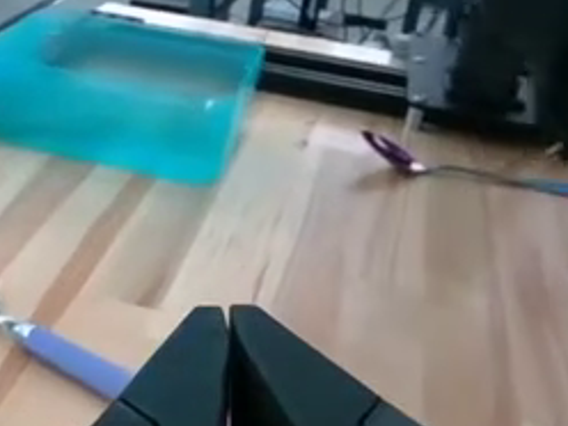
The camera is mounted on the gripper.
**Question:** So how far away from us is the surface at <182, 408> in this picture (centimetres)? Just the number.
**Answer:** 7.1

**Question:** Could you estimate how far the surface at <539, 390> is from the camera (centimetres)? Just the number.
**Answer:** 38.3

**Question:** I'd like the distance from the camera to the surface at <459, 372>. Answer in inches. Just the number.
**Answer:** 15.2

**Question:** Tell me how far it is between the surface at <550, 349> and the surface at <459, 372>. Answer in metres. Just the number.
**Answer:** 0.060

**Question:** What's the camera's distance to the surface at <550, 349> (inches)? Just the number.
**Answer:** 16.3

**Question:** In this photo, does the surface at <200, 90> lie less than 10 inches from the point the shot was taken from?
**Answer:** no

